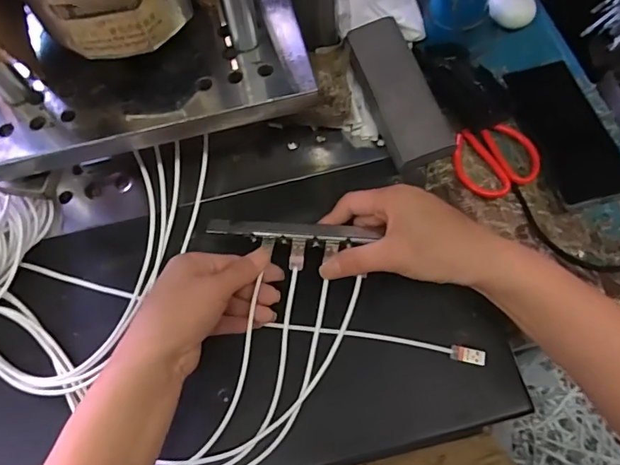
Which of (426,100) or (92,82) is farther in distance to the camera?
(426,100)

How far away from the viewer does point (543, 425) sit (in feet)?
2.273

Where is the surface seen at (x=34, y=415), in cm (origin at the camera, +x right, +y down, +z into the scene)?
(-23.4, 15.6, 39.6)

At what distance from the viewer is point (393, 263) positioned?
0.378 meters

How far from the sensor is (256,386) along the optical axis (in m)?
0.387

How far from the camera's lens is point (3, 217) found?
1.394 ft

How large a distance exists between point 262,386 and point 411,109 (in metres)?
0.282

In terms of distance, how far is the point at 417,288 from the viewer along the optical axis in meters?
0.441

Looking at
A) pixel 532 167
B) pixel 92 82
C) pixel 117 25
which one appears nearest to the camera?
pixel 117 25

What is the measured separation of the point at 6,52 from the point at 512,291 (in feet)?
1.359

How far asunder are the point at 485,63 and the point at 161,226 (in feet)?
1.249

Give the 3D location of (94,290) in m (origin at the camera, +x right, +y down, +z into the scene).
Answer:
(-0.200, 0.054, 0.433)

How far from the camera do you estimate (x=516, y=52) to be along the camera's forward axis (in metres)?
0.515

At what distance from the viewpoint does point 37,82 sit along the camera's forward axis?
14.99 inches

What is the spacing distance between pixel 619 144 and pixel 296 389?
1.261 ft

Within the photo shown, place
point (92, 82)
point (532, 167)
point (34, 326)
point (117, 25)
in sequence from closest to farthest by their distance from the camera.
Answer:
point (117, 25)
point (92, 82)
point (34, 326)
point (532, 167)

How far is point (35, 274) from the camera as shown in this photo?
0.438 metres

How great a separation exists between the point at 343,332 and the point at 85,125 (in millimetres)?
263

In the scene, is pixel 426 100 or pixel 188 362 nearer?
pixel 188 362

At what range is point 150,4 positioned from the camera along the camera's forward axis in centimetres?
32.1

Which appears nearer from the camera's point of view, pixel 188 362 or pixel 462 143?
pixel 188 362

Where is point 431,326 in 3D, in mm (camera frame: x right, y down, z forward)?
(107, 83, 420)

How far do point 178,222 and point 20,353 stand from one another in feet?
0.583
